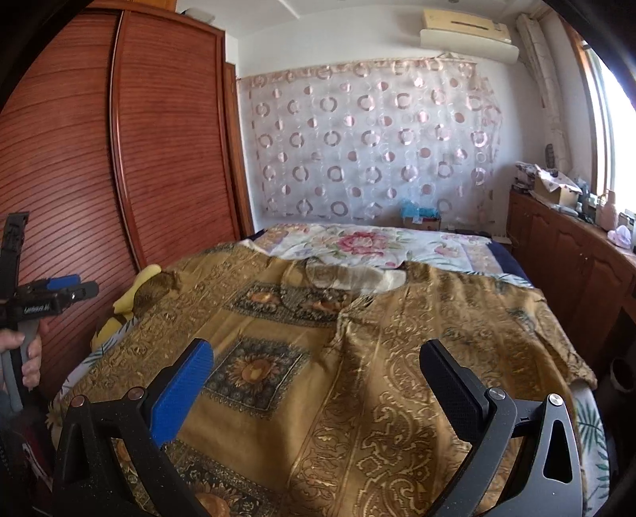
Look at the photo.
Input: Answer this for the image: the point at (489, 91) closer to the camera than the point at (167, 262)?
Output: nope
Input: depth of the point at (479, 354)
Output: 21 centimeters
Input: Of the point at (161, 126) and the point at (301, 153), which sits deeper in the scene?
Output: the point at (301, 153)
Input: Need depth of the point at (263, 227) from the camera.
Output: 233 centimeters
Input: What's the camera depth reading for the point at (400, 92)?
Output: 143 centimeters
